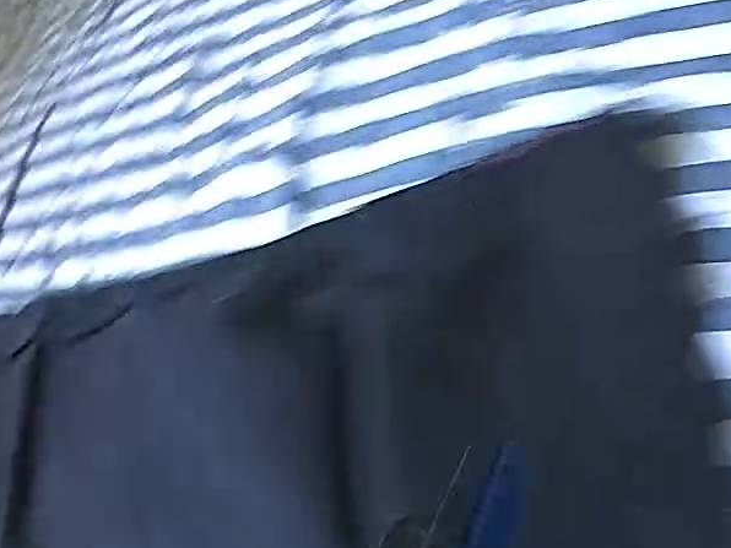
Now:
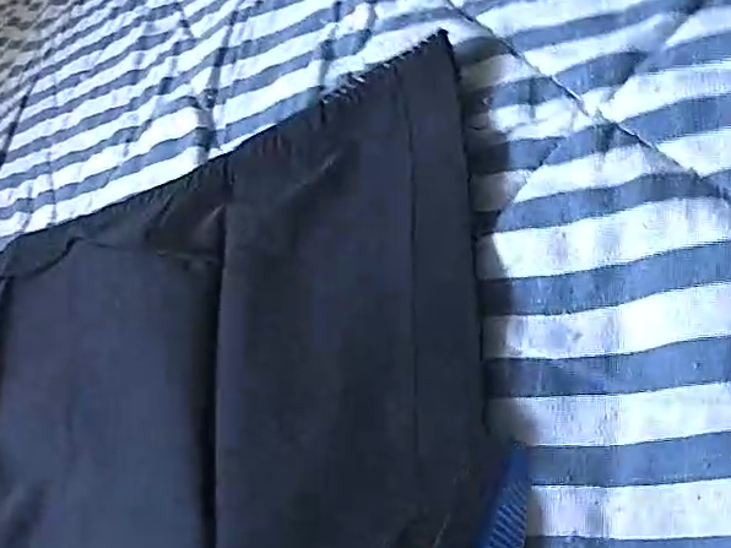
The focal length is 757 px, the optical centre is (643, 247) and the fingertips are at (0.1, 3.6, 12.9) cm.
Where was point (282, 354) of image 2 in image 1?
[439, 439]
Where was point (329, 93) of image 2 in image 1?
[470, 161]
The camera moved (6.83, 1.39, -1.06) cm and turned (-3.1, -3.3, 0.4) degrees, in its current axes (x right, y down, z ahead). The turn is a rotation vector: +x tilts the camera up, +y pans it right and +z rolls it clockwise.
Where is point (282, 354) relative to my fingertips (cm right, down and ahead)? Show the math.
Match in image 1: (439, 439)
Lens distortion: too large to triangulate
Estimated depth ≈ 20.7 cm
Right of the camera ≈ -10.8 cm
Down from the camera ≈ 3.2 cm
Offset = (right, down, depth) - fingertips = (-10.8, 3.2, 20.7) - (0.1, 3.6, 12.9) = (-10.9, -0.4, 7.8) cm
Would closing now pinch that exact spot? no
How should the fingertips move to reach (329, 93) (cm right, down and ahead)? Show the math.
Match in image 1: (470, 161)
Lens distortion: too large to triangulate
Estimated depth ≈ 23.9 cm
Right of the camera ≈ -10.8 cm
Down from the camera ≈ -5.2 cm
Offset = (right, down, depth) - fingertips = (-10.8, -5.2, 23.9) - (0.1, 3.6, 12.9) = (-10.9, -8.8, 11.0) cm
Would closing now pinch that exact spot? no
